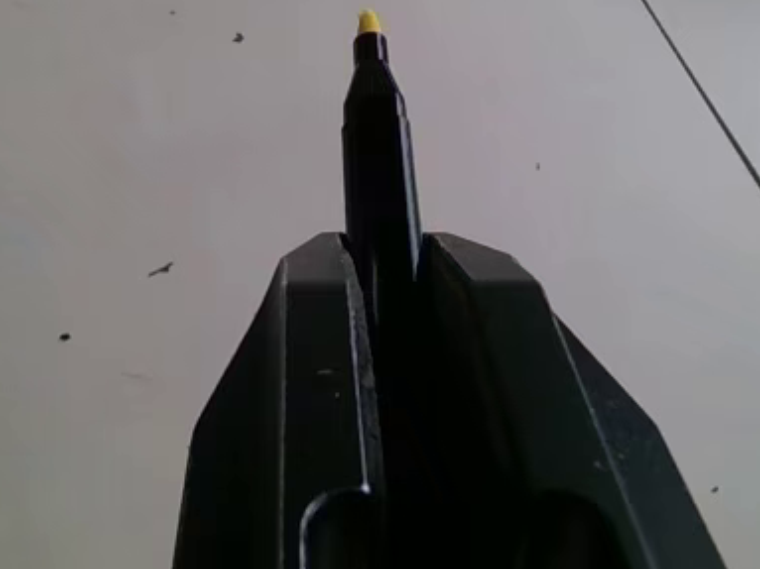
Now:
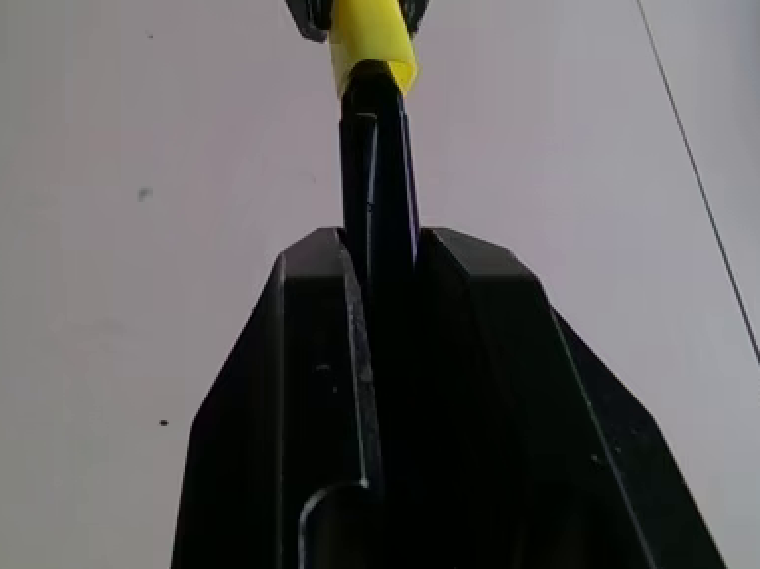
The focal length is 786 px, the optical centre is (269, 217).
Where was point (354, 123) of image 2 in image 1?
on the gripper
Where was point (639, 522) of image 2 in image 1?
on the gripper
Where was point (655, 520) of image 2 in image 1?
on the gripper
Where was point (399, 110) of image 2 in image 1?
on the gripper
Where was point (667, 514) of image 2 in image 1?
on the gripper
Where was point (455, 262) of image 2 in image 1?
on the gripper
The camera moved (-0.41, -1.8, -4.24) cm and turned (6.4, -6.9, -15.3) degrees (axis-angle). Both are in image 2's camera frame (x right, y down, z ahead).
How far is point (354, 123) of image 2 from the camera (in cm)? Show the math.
In image 1: it moves with the camera, so can't triangulate
Estimated depth ≈ 9.8 cm
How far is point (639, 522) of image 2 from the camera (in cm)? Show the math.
In image 1: it moves with the camera, so can't triangulate
Estimated depth ≈ 5.7 cm
